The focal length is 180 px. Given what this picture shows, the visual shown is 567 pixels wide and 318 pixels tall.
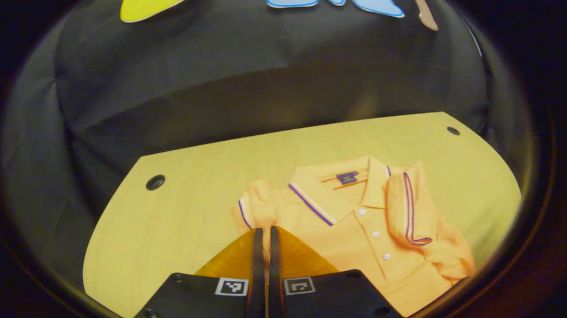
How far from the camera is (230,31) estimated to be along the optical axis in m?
0.303

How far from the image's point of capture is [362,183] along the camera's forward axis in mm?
278

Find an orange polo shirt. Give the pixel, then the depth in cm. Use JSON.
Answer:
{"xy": [354, 227], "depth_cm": 21.6}

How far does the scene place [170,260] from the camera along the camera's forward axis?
185mm

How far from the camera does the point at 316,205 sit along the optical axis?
0.258 metres

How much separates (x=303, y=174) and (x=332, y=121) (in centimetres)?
24.4

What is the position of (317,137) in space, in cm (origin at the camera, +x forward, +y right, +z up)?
(42.5, 8.3, 6.0)

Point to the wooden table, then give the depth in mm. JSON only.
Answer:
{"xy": [176, 210], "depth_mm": 270}

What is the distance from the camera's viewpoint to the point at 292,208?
0.259m

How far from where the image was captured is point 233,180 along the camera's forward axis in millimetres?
330

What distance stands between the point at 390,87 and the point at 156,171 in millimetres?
672

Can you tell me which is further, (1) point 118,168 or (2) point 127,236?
(1) point 118,168

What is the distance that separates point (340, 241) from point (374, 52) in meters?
0.471

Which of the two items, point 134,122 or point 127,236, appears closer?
point 127,236

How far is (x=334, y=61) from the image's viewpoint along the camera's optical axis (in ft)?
1.232

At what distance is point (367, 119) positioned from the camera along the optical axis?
0.462 m

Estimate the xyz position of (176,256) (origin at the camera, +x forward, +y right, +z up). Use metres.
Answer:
(0.192, -0.154, -0.171)

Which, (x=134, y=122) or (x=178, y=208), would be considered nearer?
(x=178, y=208)

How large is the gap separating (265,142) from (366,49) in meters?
0.384
